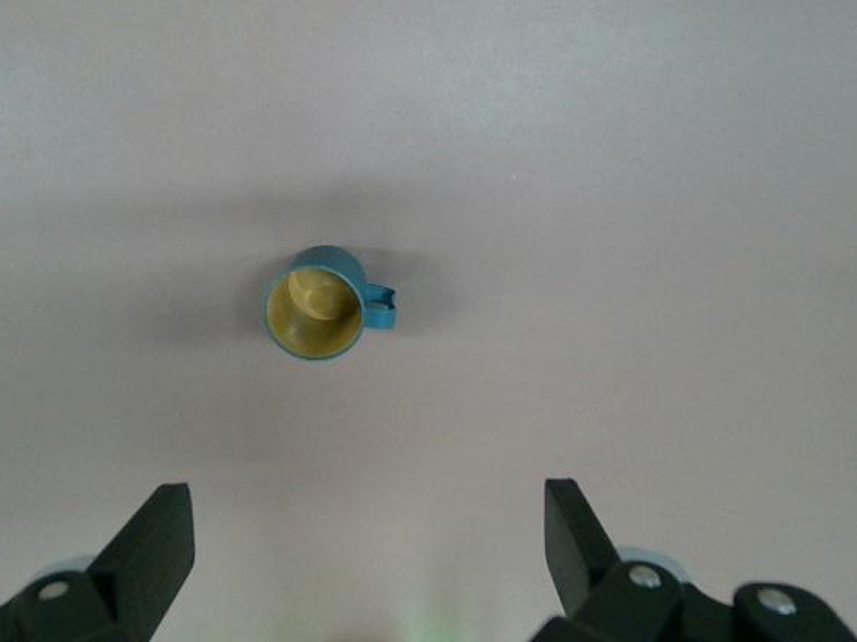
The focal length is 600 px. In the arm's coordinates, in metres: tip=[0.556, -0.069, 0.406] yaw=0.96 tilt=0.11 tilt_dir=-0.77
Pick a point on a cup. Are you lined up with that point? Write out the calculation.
Cup: pixel (320, 303)
Spot straight below the gripper: (399, 240)
Gap right in the picture ≈ -0.076 m
Gap up in the picture ≈ -0.058 m
Picture right, in the arm's axes = (cos(yaw), sin(yaw)) = (cos(0.96), sin(0.96)) = (0.574, 0.819)
Picture up, in the arm's axes = (-sin(yaw), cos(yaw)) = (-0.819, 0.574)
Move = gap right × picture right + gap up × picture up = -0.076 × (0.574, 0.819) + (-0.058) × (-0.819, 0.574) = (0.004, -0.096) m
Goal = tip + move = (0.556, -0.069) + (0.004, -0.096) = (0.560, -0.165) m
Length of the move = √(0.004² + (-0.096)²) = 0.096 m
Lined up (within 0.02 m)? 0.096 ≥ 0.02, so no
